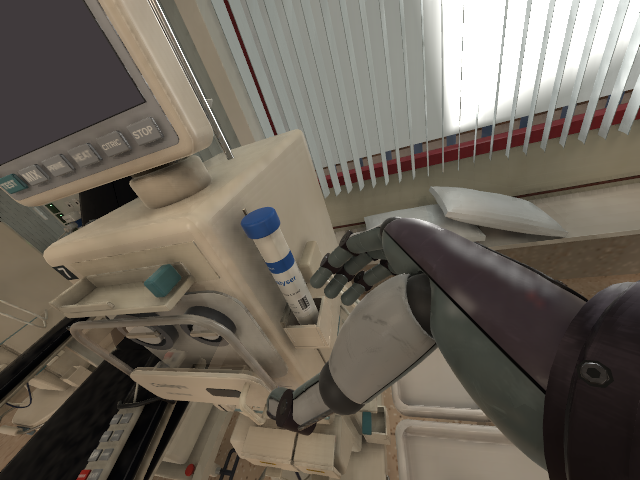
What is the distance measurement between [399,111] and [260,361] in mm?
1427

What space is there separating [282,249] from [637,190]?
2.05m

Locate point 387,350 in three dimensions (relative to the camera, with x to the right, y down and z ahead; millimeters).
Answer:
(23, 38, 78)

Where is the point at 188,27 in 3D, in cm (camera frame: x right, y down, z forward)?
(-61.2, -98.8, 105.4)

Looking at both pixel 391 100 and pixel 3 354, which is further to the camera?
pixel 3 354

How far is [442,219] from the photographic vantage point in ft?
4.29

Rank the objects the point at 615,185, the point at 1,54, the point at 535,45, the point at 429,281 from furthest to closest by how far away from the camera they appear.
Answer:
the point at 615,185 → the point at 535,45 → the point at 1,54 → the point at 429,281

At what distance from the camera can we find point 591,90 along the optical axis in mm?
1127

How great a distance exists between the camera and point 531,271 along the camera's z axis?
0.07m

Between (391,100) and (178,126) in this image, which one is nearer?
(178,126)

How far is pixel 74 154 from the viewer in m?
0.28

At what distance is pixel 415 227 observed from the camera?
103 millimetres

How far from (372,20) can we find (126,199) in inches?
55.51

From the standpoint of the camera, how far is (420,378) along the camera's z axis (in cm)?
39.2

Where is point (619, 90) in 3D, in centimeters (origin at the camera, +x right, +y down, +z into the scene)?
(132.4, -66.1, 100.2)

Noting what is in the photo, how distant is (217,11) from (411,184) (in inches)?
53.61

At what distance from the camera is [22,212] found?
2103mm

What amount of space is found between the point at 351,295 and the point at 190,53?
156.5cm

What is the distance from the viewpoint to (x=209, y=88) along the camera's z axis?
1.26 m

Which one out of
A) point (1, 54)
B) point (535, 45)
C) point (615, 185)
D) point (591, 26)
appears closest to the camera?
point (1, 54)

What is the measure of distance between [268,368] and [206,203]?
338 millimetres

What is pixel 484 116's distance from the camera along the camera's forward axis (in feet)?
4.12

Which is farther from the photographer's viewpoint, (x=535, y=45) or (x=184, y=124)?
(x=535, y=45)
